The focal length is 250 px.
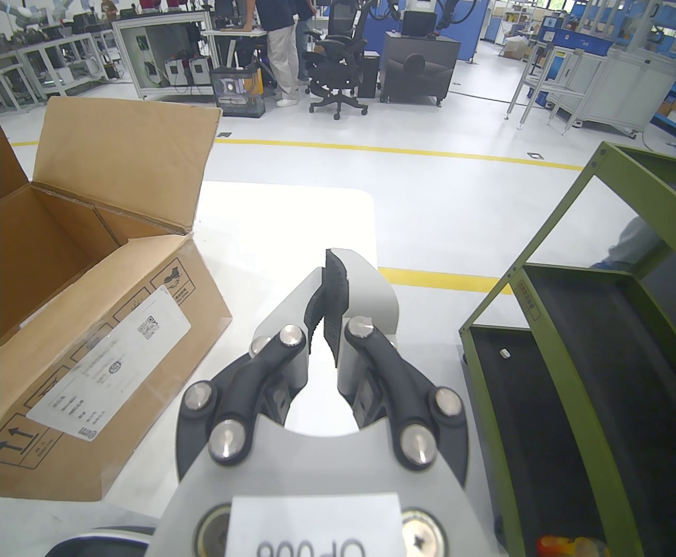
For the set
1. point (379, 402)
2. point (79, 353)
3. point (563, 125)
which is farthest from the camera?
point (563, 125)

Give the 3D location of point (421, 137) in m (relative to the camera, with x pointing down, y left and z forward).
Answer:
(-1.200, -0.882, 2.245)

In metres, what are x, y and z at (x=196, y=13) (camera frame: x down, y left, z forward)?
(-2.604, 1.281, 2.374)

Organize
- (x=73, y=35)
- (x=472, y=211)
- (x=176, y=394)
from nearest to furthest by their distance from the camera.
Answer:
(x=176, y=394) < (x=472, y=211) < (x=73, y=35)

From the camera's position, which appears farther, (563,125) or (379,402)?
(563,125)

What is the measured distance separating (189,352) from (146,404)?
0.210 ft

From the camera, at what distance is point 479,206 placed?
1.586 metres

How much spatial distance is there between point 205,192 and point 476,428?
1045mm

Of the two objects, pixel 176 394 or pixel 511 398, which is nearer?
pixel 176 394

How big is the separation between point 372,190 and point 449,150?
97.8 cm

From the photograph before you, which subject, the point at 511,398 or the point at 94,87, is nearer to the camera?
the point at 511,398

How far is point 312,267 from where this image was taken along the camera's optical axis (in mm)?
429

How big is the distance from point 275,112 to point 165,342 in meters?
3.013

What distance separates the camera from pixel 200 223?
1.686ft

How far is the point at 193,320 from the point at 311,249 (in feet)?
0.751

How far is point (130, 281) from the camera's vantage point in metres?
0.214

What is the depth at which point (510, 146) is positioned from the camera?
2171 mm

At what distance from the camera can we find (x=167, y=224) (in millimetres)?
255

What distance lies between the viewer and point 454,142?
2.196 m

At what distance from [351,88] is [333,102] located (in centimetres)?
22.8

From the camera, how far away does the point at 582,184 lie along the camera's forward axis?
0.450 metres

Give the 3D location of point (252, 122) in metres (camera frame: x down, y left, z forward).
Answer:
(-1.472, 0.722, 2.493)

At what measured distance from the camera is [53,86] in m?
3.233
